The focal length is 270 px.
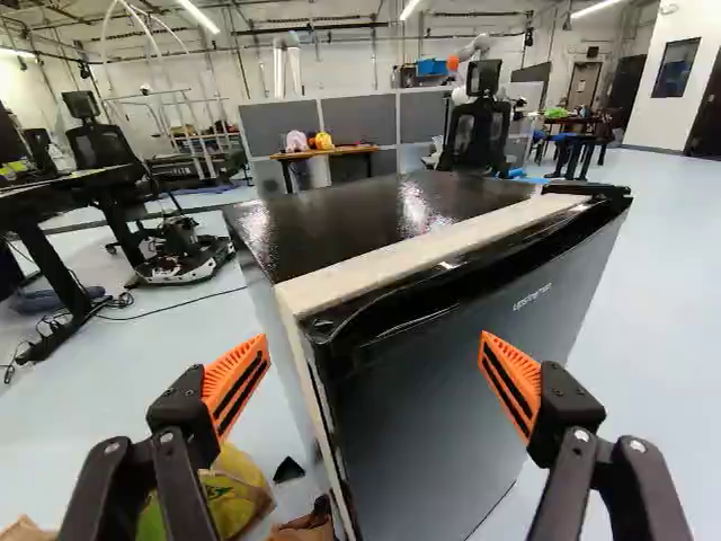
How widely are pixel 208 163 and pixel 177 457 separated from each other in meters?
5.32

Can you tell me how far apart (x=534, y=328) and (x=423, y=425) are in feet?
0.57

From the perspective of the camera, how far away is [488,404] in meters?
0.34

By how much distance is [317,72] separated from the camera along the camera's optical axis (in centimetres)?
632.3

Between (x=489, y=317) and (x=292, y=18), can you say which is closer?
(x=489, y=317)

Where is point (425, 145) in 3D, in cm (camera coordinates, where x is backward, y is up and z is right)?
(-309.9, 155.9, 62.6)

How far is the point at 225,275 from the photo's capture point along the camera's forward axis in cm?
188.5

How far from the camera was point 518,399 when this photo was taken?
132 mm

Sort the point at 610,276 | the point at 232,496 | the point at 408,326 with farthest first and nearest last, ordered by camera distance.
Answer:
the point at 610,276 → the point at 232,496 → the point at 408,326

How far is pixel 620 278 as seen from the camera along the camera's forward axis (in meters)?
1.57

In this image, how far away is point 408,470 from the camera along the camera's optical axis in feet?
0.92

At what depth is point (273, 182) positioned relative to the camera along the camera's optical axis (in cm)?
296.5

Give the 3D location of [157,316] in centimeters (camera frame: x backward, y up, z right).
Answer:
(-152.7, -20.1, -122.4)

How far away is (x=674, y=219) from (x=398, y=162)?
263.2 cm

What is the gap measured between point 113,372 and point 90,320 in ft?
2.03

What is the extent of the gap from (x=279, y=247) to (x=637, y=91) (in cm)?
948.0

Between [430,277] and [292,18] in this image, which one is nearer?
[430,277]

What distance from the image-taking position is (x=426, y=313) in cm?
19.8

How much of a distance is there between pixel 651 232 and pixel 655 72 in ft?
19.95

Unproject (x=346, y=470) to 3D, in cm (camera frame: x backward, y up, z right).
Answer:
(-22.1, -15.7, -2.0)

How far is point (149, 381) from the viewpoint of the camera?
3.674 feet

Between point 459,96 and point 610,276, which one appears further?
point 459,96

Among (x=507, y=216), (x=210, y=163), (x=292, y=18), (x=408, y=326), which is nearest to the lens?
(x=408, y=326)
